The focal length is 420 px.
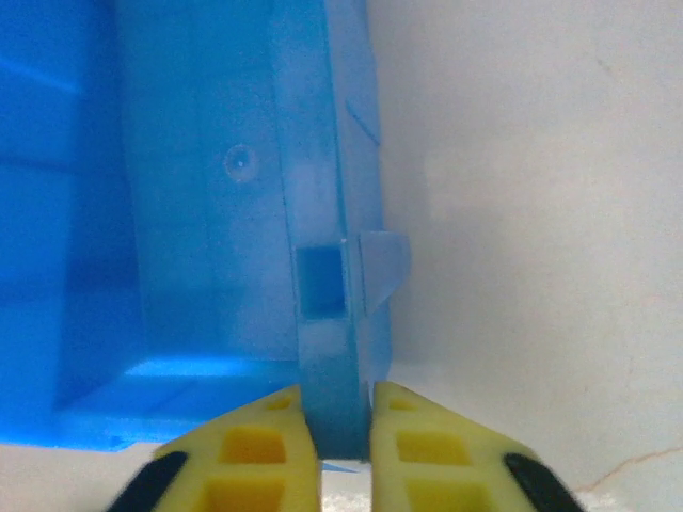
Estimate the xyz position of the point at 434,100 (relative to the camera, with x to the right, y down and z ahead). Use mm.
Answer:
(39, -64, 172)

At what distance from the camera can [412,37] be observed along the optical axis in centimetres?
17.3

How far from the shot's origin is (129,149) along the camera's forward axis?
20.7cm

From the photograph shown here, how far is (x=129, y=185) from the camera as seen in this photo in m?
0.21

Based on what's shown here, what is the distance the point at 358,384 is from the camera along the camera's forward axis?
7.7 centimetres

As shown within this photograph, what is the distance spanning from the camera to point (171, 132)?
0.20m

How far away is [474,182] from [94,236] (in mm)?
168

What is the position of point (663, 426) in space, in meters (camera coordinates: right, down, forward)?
(0.121, 0.063, 0.155)

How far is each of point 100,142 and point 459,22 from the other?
0.17m

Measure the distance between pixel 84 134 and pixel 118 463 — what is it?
0.569ft

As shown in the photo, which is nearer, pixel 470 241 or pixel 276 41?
pixel 276 41

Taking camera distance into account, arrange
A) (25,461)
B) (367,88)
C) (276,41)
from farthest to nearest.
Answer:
(25,461)
(367,88)
(276,41)

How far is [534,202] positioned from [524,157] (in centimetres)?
1.8

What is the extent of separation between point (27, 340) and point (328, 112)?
154 millimetres

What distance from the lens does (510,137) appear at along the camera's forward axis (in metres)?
0.17

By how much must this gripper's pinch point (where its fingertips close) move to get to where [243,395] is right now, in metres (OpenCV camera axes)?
(-0.039, 0.022, 0.073)

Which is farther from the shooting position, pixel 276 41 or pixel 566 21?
pixel 566 21

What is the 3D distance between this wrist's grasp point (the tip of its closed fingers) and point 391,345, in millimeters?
90

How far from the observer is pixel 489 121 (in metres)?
0.17

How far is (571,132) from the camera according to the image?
0.520 ft

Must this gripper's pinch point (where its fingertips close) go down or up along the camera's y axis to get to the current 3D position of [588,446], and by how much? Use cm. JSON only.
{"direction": "down", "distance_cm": 4.1}

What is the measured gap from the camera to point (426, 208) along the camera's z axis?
0.574ft

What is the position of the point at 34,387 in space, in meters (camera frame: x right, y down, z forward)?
(-0.117, 0.051, 0.159)

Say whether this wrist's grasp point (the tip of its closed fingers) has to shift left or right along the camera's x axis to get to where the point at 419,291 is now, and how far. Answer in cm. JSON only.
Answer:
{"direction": "right", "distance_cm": 3.3}

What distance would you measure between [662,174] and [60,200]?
0.776 feet

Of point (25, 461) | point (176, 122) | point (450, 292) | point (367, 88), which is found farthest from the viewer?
point (25, 461)

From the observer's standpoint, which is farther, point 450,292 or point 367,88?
point 450,292
